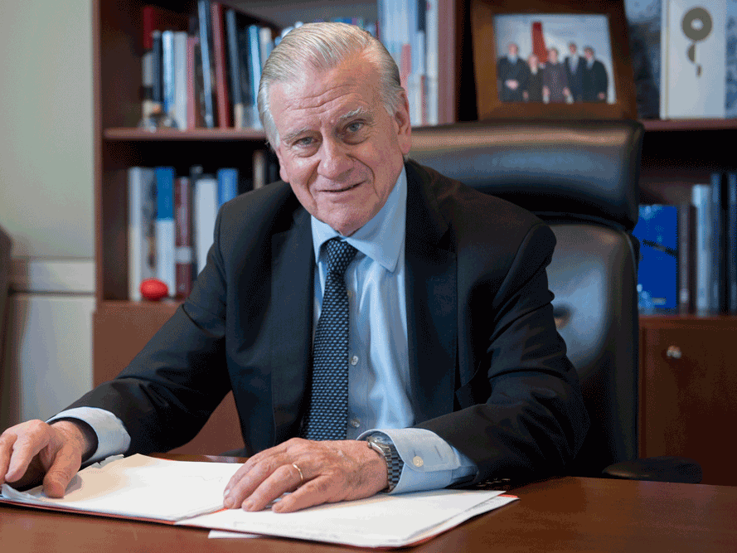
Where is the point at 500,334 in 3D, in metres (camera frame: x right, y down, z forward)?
(0.20, 0.09, 1.19)

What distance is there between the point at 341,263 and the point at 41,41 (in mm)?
1769

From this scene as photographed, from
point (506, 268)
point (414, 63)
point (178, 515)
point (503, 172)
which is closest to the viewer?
point (178, 515)

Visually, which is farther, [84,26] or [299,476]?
[84,26]

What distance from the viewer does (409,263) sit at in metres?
1.26

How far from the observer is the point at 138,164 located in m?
2.39

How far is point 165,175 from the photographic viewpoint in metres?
2.31

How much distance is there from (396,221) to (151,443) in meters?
0.53

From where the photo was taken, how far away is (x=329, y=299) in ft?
4.16

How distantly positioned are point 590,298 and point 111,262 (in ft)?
4.81

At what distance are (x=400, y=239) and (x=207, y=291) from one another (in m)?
0.35

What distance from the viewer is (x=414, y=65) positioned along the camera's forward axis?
2071 mm

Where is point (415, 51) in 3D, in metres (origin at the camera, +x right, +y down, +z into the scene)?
(0.13, -0.60, 2.07)

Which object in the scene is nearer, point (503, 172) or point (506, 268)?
point (506, 268)

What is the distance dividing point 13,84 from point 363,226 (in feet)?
5.93

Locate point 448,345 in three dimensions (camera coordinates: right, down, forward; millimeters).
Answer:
(125, 108, 1222)

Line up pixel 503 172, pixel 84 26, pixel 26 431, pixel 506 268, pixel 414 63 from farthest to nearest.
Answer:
pixel 84 26
pixel 414 63
pixel 503 172
pixel 506 268
pixel 26 431

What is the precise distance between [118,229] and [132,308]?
28 cm

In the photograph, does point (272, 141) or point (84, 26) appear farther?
point (84, 26)

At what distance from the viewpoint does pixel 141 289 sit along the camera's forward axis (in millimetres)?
2242

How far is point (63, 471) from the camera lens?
2.82ft

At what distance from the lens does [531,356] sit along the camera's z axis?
3.68 ft

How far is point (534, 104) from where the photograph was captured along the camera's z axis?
2.01 m
